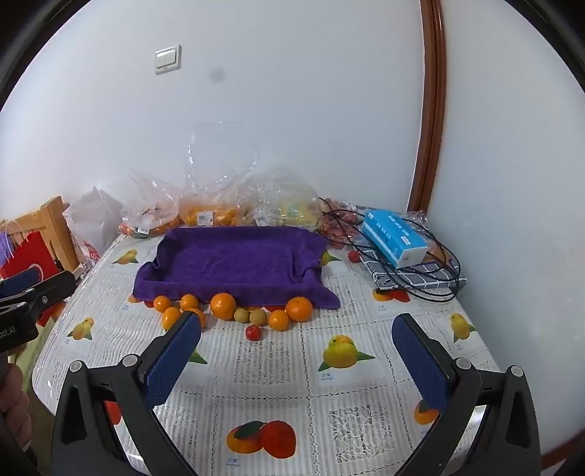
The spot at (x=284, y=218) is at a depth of 52.0 cm.
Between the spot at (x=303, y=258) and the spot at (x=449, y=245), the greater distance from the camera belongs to the spot at (x=449, y=245).
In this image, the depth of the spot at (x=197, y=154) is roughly 41.3 cm.
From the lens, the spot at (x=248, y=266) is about 45.9 cm away.
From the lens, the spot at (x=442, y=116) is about 48.4 cm away.
